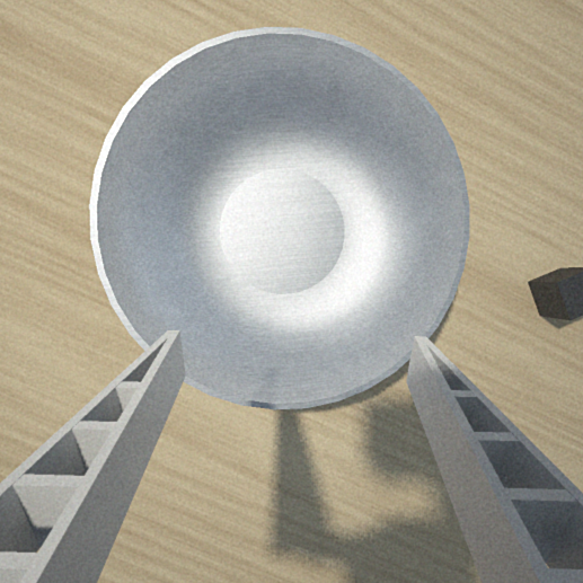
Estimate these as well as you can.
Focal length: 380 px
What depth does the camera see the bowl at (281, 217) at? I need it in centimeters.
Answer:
22.7cm
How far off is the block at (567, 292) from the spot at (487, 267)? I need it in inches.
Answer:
1.8in
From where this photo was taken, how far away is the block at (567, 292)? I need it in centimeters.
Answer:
22.0cm
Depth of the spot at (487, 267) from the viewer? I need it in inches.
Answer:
9.5in
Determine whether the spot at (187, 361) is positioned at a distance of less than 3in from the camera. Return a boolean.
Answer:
false
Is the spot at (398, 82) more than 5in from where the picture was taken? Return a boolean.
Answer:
true
